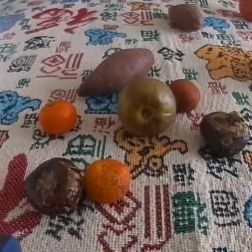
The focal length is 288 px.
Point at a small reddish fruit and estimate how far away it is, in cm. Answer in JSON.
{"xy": [184, 95], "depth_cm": 24.8}
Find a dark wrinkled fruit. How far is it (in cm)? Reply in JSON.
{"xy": [54, 186], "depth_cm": 17.8}
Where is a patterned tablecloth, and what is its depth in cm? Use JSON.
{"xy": [189, 230], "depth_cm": 18.4}
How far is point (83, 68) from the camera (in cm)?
32.2
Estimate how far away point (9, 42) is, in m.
0.382
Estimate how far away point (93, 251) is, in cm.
17.5
